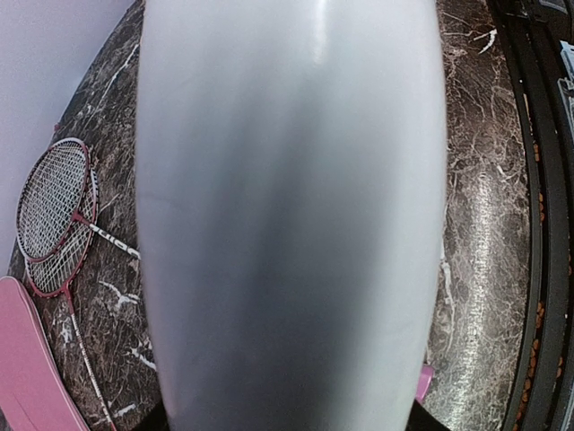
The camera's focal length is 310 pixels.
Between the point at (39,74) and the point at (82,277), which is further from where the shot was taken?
The point at (39,74) is deeper.
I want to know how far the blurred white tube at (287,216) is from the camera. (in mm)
49 millimeters, roughly.
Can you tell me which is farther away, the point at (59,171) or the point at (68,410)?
That would be the point at (59,171).
